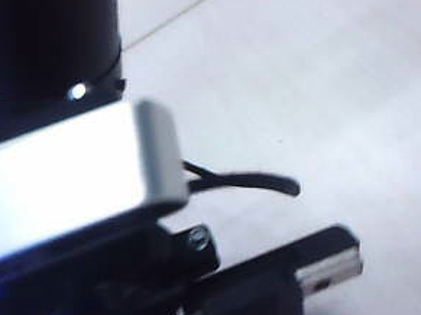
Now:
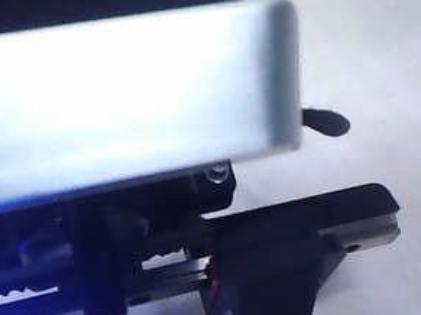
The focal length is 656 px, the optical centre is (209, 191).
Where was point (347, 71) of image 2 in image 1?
[350, 157]
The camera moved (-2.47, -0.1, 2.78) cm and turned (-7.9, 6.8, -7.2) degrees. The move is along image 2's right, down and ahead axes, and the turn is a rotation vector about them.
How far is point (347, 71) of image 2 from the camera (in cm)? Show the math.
In image 1: (350, 157)
Lens distortion: small
Corrected for the turn = (350, 157) rotated by (7.9, -6.8, 7.2) degrees = (281, 80)
Parallax in x = 281 - 347 = -66 px
Pixels from centre = 281 - 209 = 72 px
Depth = (focal length * move right - pixels from centre * move ahead) / parallax = (656 * (-2.47) - 72 * 2.78) / (-66) = (-1620.32 - 200.16) / (-66) = -1820.48 / (-66) = 27.6 cm
